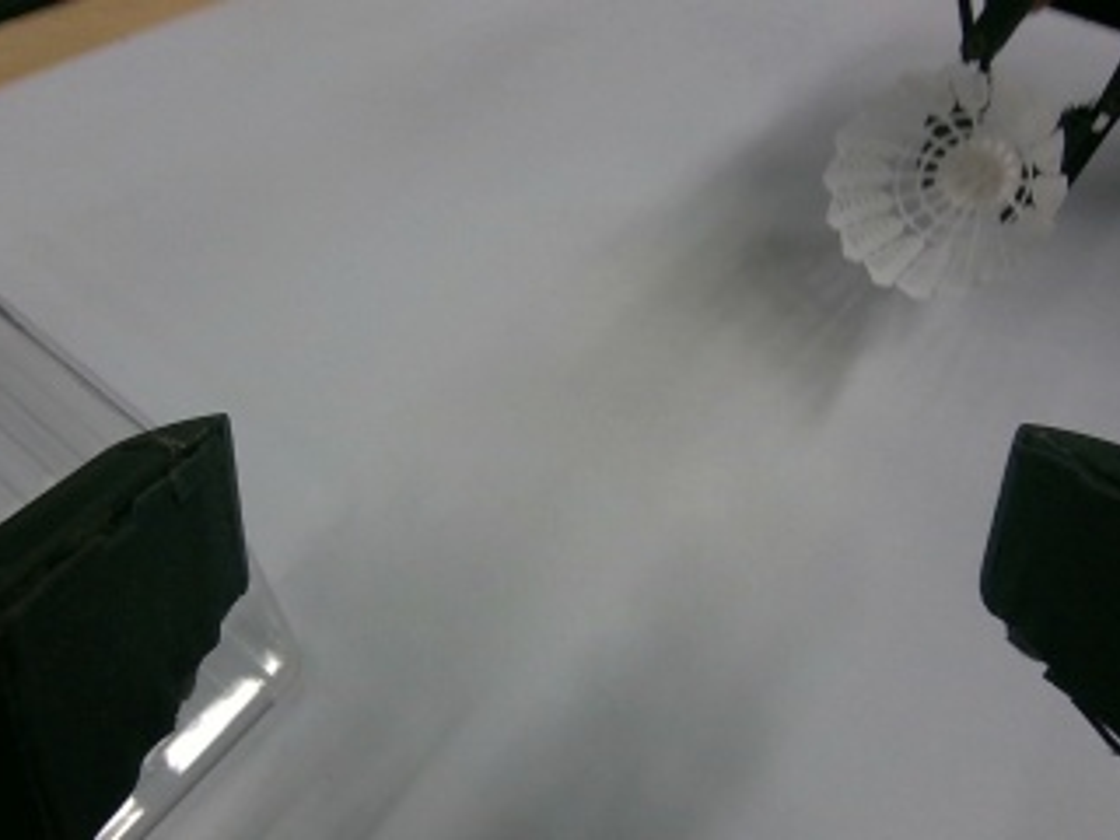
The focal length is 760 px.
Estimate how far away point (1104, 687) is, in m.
0.07
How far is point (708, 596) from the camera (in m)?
0.22
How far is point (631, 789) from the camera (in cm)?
18.7
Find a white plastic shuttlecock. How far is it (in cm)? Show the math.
Location: (946, 183)
Edges: (920, 78), (972, 285)
Span in the image = √((972 - 920)² + (285 - 78)²) = 213 px
Actual span ≈ 6.4 cm
Distance from the camera = focal length × actual span / span in the image = 760 × 6.4 / 213 = 22.8 cm
